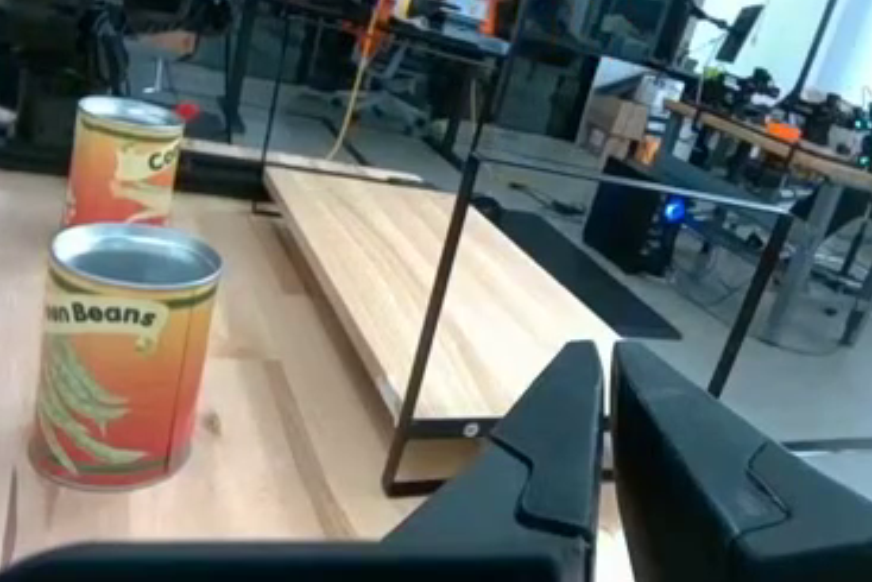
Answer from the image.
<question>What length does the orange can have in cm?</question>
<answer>Measured end to end, the orange can is approximately 11.4 cm.</answer>
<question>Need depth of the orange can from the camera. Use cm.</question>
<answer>The camera is separated from the orange can by 31.0 cm.</answer>
